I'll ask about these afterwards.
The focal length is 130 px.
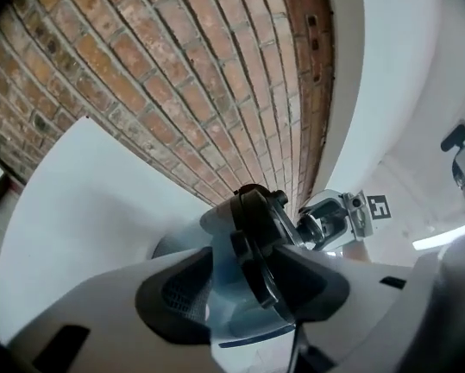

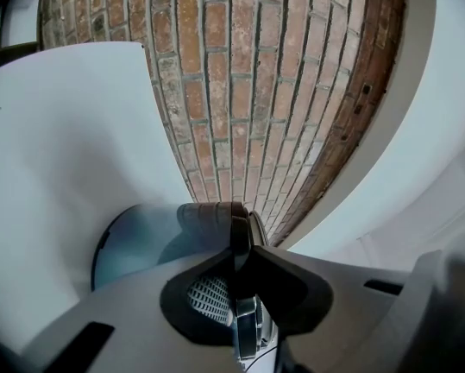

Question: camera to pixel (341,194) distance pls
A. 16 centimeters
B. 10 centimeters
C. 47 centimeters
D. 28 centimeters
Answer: C.

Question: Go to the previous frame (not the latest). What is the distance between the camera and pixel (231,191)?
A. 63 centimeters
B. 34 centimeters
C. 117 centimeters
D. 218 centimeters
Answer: A.

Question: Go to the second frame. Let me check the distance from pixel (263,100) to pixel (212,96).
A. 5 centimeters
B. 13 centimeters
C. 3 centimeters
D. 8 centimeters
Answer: B.

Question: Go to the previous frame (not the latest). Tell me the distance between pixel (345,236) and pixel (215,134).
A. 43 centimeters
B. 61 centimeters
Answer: A.

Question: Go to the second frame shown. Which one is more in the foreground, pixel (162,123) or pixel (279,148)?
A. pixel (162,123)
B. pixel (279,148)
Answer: A.

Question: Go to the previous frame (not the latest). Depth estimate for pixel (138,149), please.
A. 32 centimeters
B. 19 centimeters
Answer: A.

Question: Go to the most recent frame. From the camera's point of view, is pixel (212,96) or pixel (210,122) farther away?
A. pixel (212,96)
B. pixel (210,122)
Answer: B.

